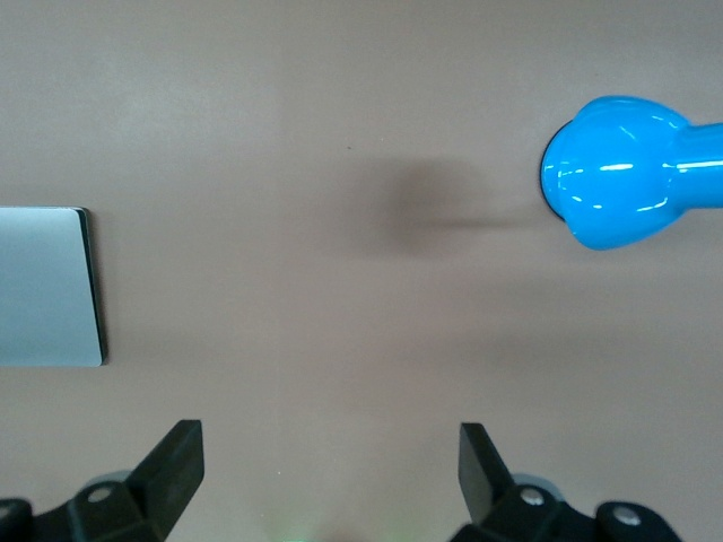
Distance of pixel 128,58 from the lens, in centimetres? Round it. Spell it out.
Fifty-one centimetres
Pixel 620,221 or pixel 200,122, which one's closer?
Pixel 620,221
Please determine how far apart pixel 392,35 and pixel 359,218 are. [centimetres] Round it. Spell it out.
Twenty-two centimetres
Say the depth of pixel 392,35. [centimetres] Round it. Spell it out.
Fifty-one centimetres
